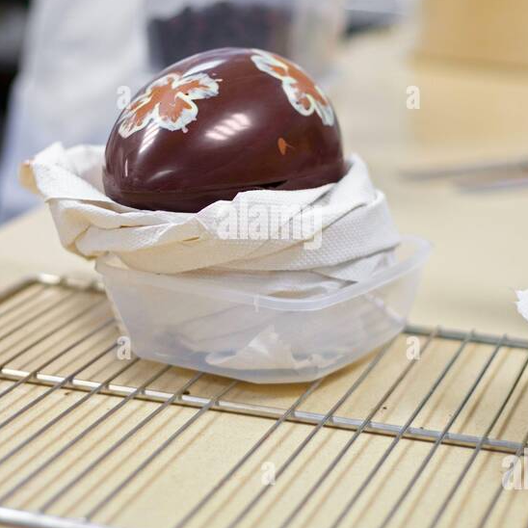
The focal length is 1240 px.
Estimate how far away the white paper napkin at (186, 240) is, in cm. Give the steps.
Edge pixels: (49, 214), (396, 228)
Real span ≈ 21.3 cm
Span in pixels = √((396 - 49)² + (228 - 214)²) = 347 px
Depth = focal length × real span / span in pixels = 1240 × 21.3 / 347 = 76.1 cm
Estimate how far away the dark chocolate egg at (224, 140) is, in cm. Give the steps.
Edge pixels: (103, 161), (336, 113)
Real span ≈ 14.8 cm
Span in pixels = √((336 - 103)² + (161 - 113)²) = 238 px
Depth = focal length × real span / span in pixels = 1240 × 14.8 / 238 = 77.1 cm
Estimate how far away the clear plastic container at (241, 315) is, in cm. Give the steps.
Edge pixels: (99, 277), (427, 252)
Real span ≈ 20.4 cm
Span in pixels = √((427 - 99)² + (277 - 252)²) = 329 px
Depth = focal length × real span / span in pixels = 1240 × 20.4 / 329 = 76.9 cm
